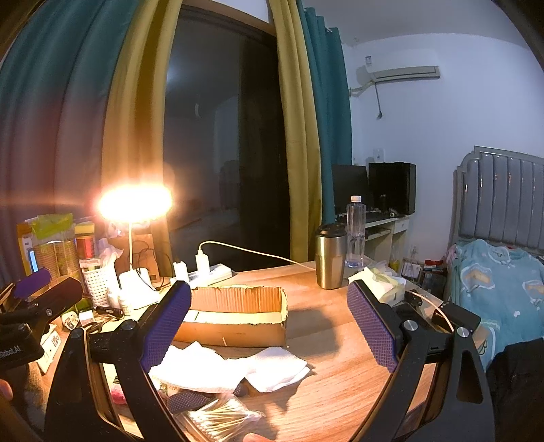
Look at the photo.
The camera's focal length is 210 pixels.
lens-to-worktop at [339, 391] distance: 8.7 inches
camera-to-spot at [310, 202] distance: 45.0 inches
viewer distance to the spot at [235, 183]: 44.3 inches
